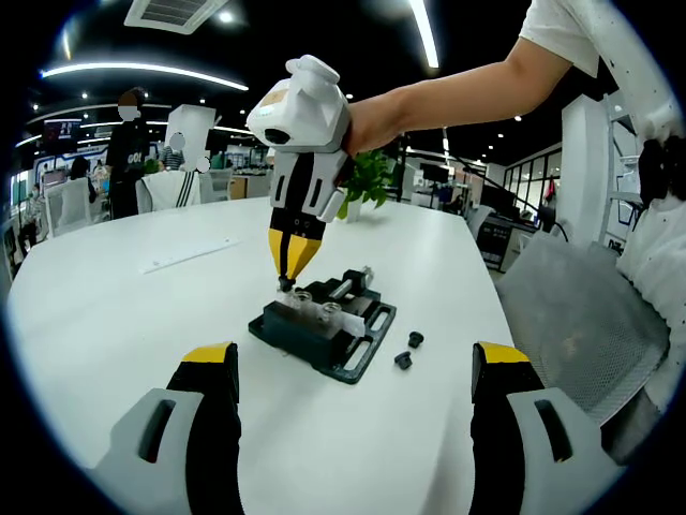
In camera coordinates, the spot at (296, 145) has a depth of 7.2 in.
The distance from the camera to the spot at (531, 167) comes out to 160.0 in.
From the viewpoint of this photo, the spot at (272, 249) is 8.7 in away.
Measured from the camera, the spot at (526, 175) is 169.6 in away.
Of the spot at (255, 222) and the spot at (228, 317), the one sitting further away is the spot at (255, 222).
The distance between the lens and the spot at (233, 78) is 120.9 in.
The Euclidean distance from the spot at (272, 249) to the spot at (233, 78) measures 195.8 in.
